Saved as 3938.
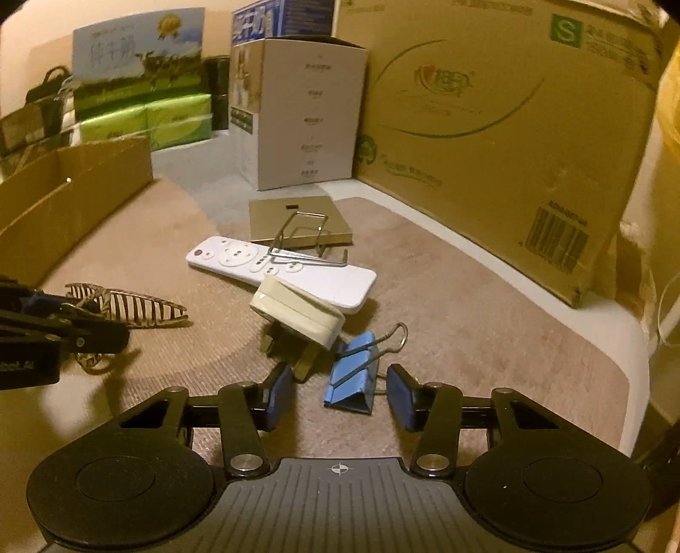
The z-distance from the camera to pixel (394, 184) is 14 inches.
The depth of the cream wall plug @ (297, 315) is 6 inches.
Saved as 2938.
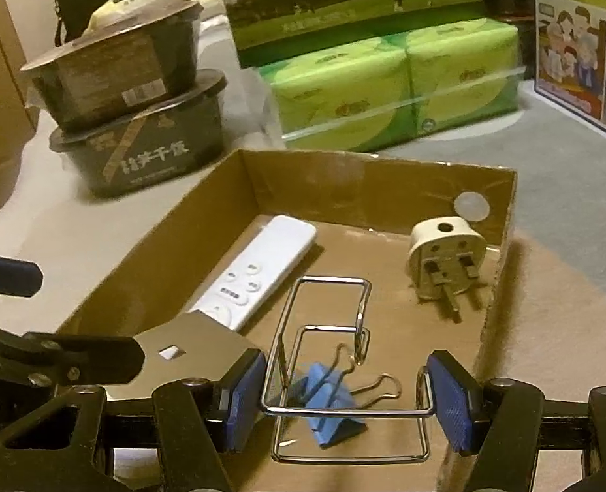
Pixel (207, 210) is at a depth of 14 inches.
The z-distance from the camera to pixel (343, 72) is 16 inches.
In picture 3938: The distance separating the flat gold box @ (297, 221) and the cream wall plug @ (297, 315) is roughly 6 inches.
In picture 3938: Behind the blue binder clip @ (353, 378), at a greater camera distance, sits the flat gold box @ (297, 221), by 5 inches.
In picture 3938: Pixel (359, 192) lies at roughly 15 inches from the camera.
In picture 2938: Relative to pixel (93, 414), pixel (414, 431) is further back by 6 inches.
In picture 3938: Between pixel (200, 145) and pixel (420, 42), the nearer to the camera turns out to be pixel (420, 42).
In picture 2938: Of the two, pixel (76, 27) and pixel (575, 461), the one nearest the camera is pixel (575, 461).
